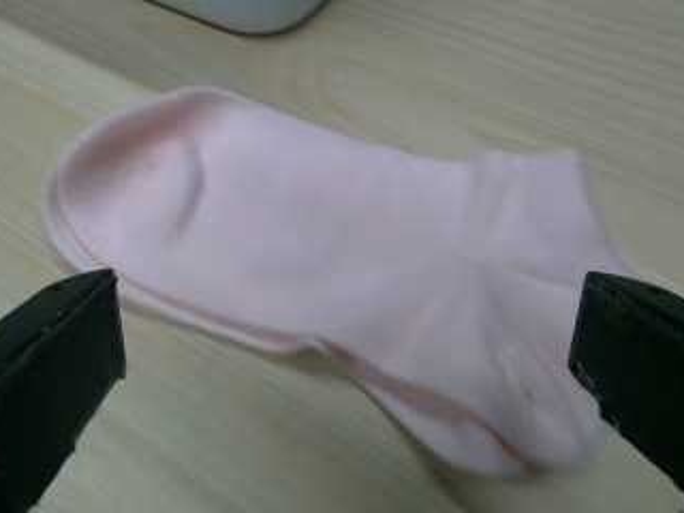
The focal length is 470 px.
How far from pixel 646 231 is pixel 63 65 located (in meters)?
0.24

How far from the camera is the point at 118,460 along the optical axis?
0.13 meters

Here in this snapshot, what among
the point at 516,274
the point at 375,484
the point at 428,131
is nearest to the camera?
the point at 375,484

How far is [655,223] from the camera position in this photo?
0.16 m

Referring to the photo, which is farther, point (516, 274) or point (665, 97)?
point (665, 97)

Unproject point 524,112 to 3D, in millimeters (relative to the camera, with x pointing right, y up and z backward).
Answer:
(69, 55, -183)

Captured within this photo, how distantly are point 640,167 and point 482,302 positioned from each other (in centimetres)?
8.0

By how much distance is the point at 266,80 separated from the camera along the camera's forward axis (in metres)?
0.19

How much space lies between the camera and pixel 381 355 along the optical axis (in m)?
0.14

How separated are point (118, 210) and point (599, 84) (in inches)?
7.50

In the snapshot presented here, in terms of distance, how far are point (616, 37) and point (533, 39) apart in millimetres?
33

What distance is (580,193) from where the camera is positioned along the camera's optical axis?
167 millimetres

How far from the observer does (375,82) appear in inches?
7.48

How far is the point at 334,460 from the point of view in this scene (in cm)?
13.0

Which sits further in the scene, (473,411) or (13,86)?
(13,86)

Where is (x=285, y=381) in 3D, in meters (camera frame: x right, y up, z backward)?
(-0.017, -0.038, -0.139)

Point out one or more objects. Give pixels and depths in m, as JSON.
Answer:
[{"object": "pink sock", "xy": [323, 266], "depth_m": 0.155}]

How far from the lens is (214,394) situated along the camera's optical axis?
137mm
